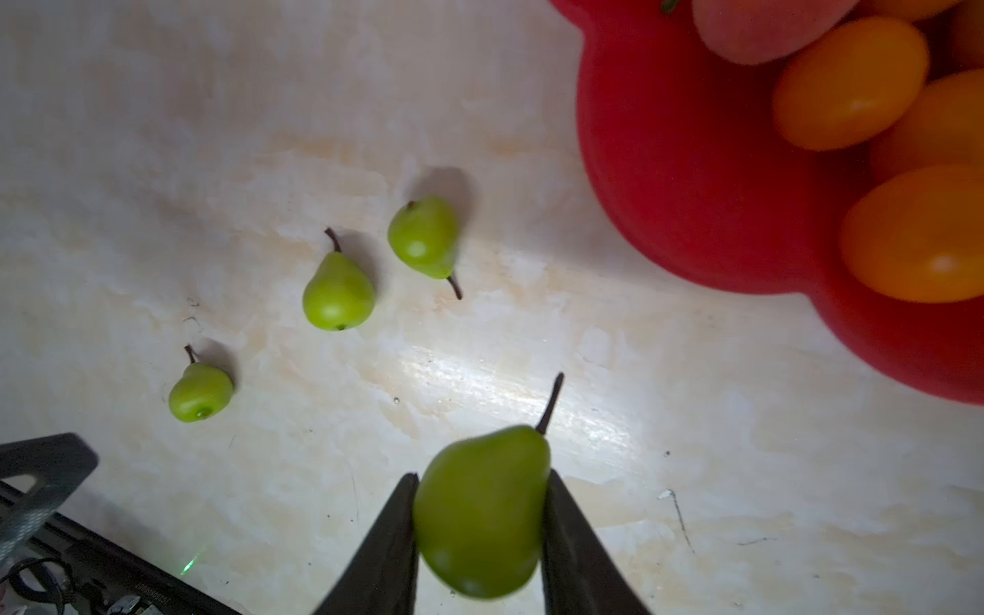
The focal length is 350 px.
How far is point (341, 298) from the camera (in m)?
0.16
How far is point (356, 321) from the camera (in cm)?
16.5
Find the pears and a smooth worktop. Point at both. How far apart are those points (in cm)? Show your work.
Pears: pixel (339, 292), depth ≈ 15.8 cm
Smooth worktop: pixel (479, 373), depth ≈ 17.7 cm
Gap across the image ≈ 7.5 cm
Depth gap = 17.7 − 15.8 = 1.9 cm
Total distance = √(gap across the image² + depth gap²) = √(7.5² + 1.9²) = 7.7 cm
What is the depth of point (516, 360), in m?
0.17
